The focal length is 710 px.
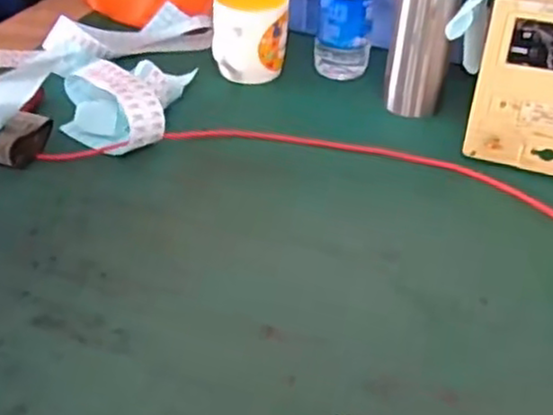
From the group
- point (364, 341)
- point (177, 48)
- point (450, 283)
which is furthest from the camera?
point (177, 48)

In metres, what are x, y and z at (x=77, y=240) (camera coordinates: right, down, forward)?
(-0.165, 0.027, 0.579)

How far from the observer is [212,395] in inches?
18.39

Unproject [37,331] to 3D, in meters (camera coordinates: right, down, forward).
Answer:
(-0.171, 0.089, 0.502)

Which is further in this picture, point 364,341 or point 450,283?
point 450,283

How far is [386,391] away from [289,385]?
0.06 m

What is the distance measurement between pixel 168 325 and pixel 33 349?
9.5 centimetres

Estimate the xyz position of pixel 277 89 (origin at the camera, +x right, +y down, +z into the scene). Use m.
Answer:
(0.000, -0.137, 0.810)

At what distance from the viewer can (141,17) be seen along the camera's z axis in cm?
88.0

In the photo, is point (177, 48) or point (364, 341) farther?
point (177, 48)

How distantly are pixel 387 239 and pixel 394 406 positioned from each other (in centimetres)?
16.5

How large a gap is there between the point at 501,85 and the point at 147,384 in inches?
15.77

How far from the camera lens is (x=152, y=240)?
1.914 feet

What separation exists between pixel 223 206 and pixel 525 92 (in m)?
0.28

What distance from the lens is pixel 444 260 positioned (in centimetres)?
57.9

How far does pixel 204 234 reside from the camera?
0.59 meters

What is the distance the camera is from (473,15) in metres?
0.65

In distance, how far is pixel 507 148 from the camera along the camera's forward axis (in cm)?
67.2

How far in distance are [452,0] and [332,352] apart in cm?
37.4

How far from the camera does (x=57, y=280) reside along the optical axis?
542mm

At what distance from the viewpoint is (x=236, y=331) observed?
0.51 meters

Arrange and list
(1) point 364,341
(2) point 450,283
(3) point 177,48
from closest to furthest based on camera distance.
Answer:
(1) point 364,341, (2) point 450,283, (3) point 177,48
